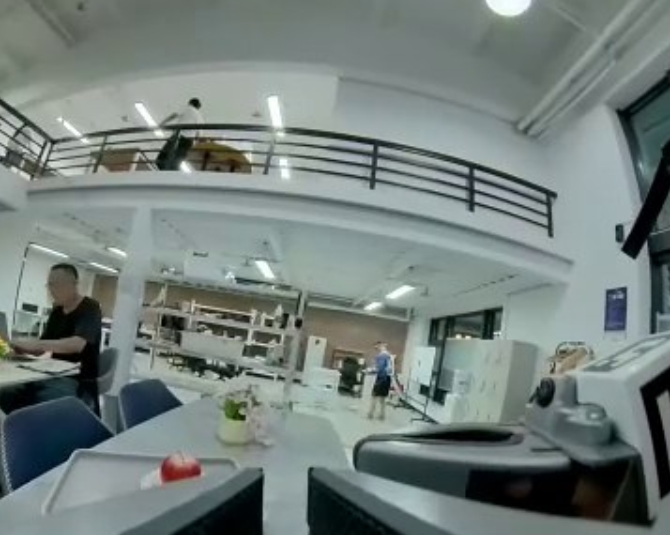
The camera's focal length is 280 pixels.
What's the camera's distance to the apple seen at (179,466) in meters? About 0.38 metres.
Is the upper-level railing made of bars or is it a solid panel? It is made of dark horizontal bars with upright posts.
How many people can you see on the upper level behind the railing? One person
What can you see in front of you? I see a large white two-level workspace with a railed balcony, a few people, and a table nearby holding a tray, a red apple and a potted flower.
